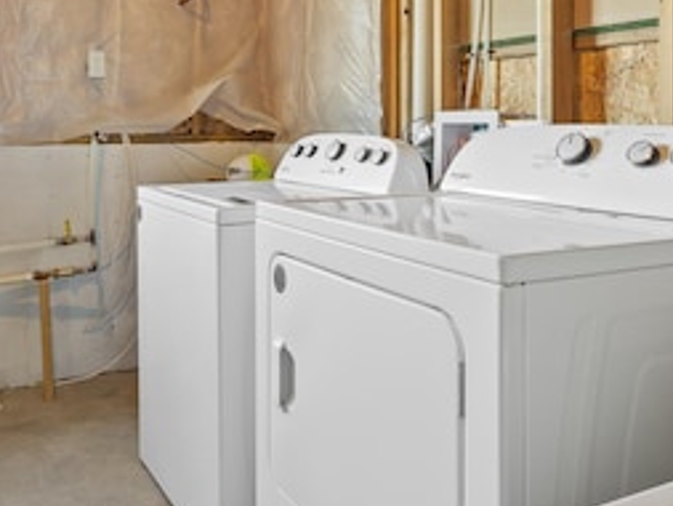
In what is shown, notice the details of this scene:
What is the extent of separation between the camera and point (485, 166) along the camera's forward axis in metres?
1.65

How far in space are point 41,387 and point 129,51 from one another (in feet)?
4.62

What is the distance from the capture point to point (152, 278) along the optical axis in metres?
2.06

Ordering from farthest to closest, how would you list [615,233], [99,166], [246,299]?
[99,166] > [246,299] > [615,233]

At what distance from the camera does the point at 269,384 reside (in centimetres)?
148

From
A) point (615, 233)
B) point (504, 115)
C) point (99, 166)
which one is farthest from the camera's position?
point (99, 166)

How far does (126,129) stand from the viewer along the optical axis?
113 inches

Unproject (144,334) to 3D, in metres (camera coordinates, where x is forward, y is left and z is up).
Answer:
(2.14, 0.58, -0.24)

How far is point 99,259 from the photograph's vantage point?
9.47 feet

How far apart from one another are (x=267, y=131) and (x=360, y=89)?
2.16ft

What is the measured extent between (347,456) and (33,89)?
210cm

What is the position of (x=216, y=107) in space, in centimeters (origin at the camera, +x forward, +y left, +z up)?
(309, 54, 64)

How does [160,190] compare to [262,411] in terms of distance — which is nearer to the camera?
[262,411]

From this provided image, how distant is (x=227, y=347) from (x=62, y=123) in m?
1.53

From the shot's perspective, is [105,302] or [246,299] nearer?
[246,299]

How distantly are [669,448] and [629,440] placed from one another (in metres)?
0.09

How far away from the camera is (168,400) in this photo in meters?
2.00

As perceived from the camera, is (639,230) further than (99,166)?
No

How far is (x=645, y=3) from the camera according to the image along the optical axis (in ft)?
5.98

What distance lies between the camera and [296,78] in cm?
302

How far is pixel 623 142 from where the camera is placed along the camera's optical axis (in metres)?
1.42

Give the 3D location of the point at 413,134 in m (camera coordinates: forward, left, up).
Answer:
(2.40, -0.24, 0.40)

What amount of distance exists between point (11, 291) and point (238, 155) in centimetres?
109
